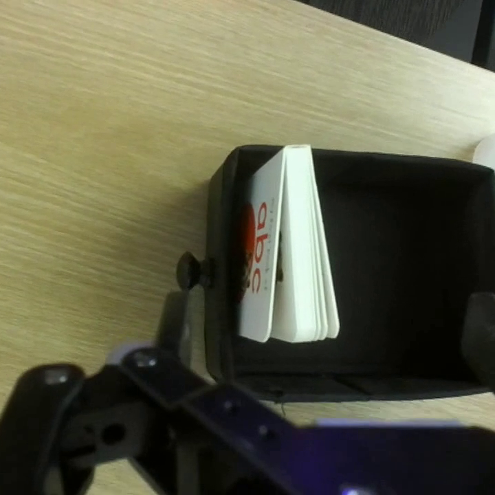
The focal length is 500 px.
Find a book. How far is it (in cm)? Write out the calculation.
Pixel: (287, 311)
Edge pixels: (265, 164), (291, 342)
Span in the image = √((291 - 265)² + (342 - 164)²) = 180 px
Real span ≈ 8.7 cm
Depth = focal length × real span / span in the image = 500 × 8.7 / 180 = 24.2 cm
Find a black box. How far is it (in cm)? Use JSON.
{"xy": [410, 207], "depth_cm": 36.0}
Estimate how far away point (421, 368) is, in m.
0.343
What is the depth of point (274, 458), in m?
0.079
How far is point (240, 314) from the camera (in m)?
0.267
